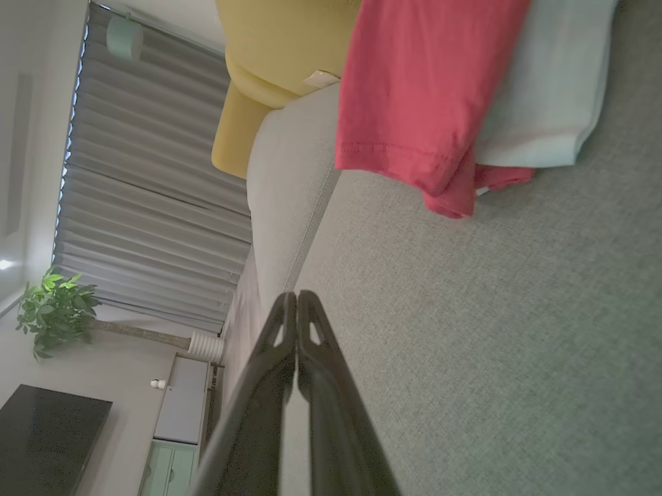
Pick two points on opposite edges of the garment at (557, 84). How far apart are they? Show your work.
Real span ≈ 3.9 cm
Edges: (509, 66), (601, 102)
Span in the image = √((601 - 509)² + (102 - 66)²) = 99 px
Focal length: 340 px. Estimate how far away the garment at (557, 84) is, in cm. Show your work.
Distance = focal length × real span / span in the image = 340 × 3.9 / 99 = 13.4 cm
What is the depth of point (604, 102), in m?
0.130
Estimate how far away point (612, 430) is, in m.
0.106
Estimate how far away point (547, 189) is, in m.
0.145
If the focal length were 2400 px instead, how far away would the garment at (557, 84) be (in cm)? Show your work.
Distance = focal length × real span / span in the image = 2400 × 3.9 / 99 = 94.5 cm
